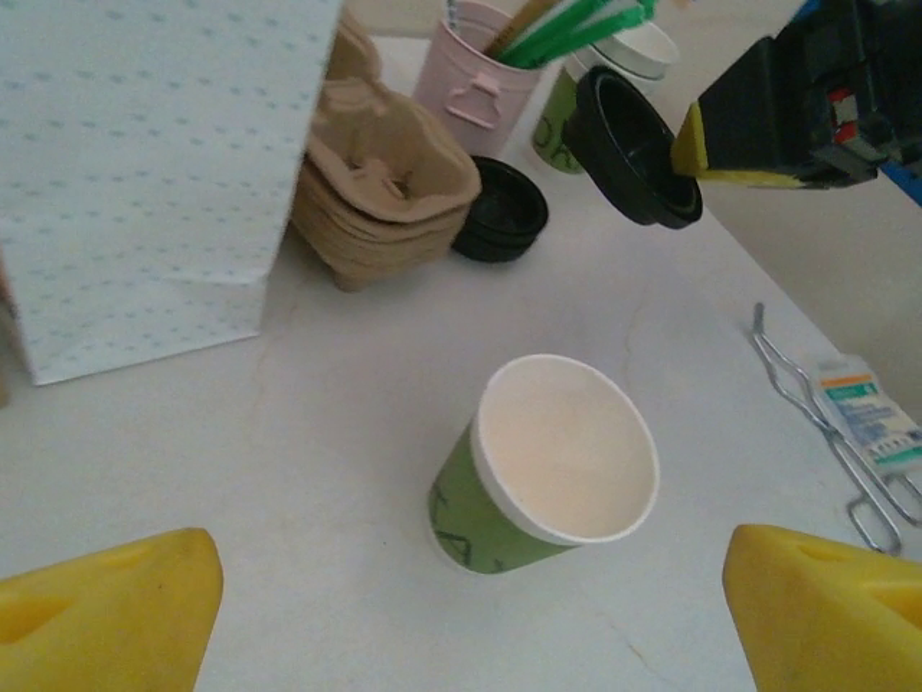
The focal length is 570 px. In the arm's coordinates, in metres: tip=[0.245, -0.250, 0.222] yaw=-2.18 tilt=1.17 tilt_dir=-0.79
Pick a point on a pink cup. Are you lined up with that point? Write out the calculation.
Pink cup: at (476, 80)
Where the gripper would land if it went straight down: below the image
Gap right in the image ~ 0.045 m
Gap up in the image ~ 0.379 m
Image right, in the arm's axes = (cos(yaw), sin(yaw)) = (cos(-2.18), sin(-2.18)) = (-0.572, -0.820)
Image up, in the arm's axes = (-sin(yaw), cos(yaw)) = (0.820, -0.572)
Move = gap right * image right + gap up * image up = 0.045 * (-0.572, -0.820) + 0.379 * (0.820, -0.572) = (0.285, -0.254) m
Goal = tip + move = (0.245, -0.250) + (0.285, -0.254) = (0.530, -0.504) m
Distance to move = sqrt(0.285**2 + (-0.254)**2) = 0.382 m
Lined up (within 0.02 m)? 0.382 >= 0.02, so no
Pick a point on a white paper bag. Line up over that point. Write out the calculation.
White paper bag: at (144, 159)
Where the gripper would land if it went straight down: below the image
Gap right in the image ~ -0.102 m
Gap up in the image ~ 0.152 m
Image right, in the arm's axes = (cos(yaw), sin(yaw)) = (cos(-2.18), sin(-2.18)) = (-0.572, -0.820)
Image up, in the arm's axes = (-sin(yaw), cos(yaw)) = (0.820, -0.572)
Move = gap right * image right + gap up * image up = -0.102 * (-0.572, -0.820) + 0.152 * (0.820, -0.572) = (0.183, -0.003) m
Goal = tip + move = (0.245, -0.250) + (0.183, -0.003) = (0.428, -0.253) m
Distance to move = sqrt(0.183**2 + (-0.003)**2) = 0.183 m
Already lined up (within 0.02 m)? 0.183 >= 0.02, so no
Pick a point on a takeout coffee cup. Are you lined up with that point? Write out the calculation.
Takeout coffee cup: at (555, 462)
Where the gripper would land if it went straight down: below the image
Gap right in the image ~ 0.101 m
Gap up in the image ~ 0.101 m
Image right, in the arm's axes = (cos(yaw), sin(yaw)) = (cos(-2.18), sin(-2.18)) = (-0.572, -0.820)
Image up, in the arm's axes = (-sin(yaw), cos(yaw)) = (0.820, -0.572)
Move = gap right * image right + gap up * image up = 0.101 * (-0.572, -0.820) + 0.101 * (0.820, -0.572) = (0.025, -0.141) m
Goal = tip + move = (0.245, -0.250) + (0.025, -0.141) = (0.270, -0.391) m
Distance to move = sqrt(0.025**2 + (-0.141)**2) = 0.143 m
Lined up (within 0.02 m)? 0.143 >= 0.02, so no
